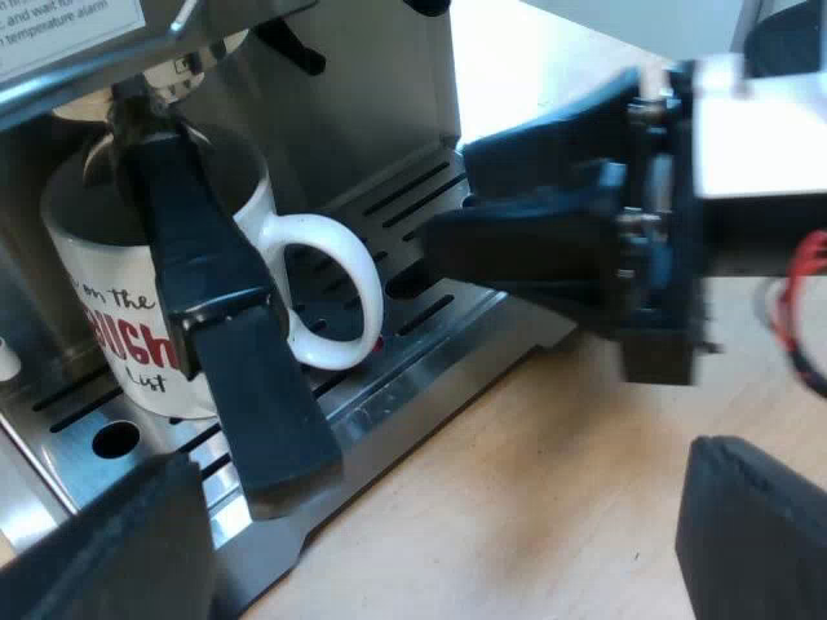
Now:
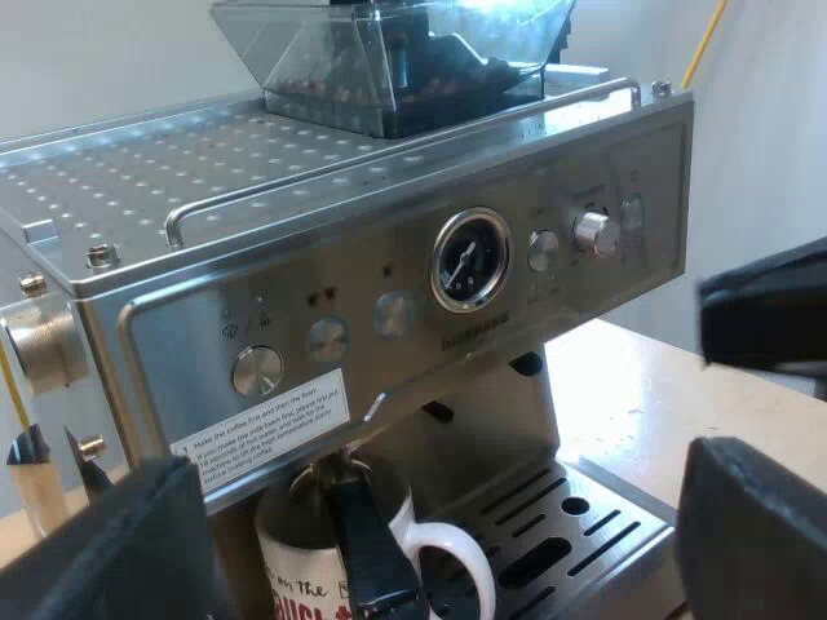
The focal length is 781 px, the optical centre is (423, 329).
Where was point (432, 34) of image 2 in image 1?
out of view
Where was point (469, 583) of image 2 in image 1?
[351, 293]
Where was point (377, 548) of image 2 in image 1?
[207, 233]
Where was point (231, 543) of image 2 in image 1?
[18, 243]
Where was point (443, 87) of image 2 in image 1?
out of view
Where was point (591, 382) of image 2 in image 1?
[495, 70]
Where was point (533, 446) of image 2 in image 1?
[429, 133]
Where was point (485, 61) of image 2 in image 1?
out of view
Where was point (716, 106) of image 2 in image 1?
out of view
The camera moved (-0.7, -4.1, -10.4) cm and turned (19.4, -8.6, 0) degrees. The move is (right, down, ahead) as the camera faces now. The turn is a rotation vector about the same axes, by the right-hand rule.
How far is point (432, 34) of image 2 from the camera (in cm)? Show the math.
Match in image 1: out of view, so can't triangulate
Estimated depth: about 36.0 cm
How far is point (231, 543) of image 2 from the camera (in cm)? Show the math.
Match in image 1: (18, 243)
Lens distortion: small
Without the rotation = (18, 243) rotated by (-19.4, 8.6, 0) degrees = (151, 508)
Parallax in x = 151 - 231 = -80 px
Pixels from centre = 151 - 423 = -272 px
Depth = (focal length * move right - pixels from centre * move ahead) / parallax = (781 * (-0.7) - (-272) * (-10.4)) / (-80) = (-546.7 - 2828.8) / (-80) = -3375.5 / (-80) = 42.2 cm
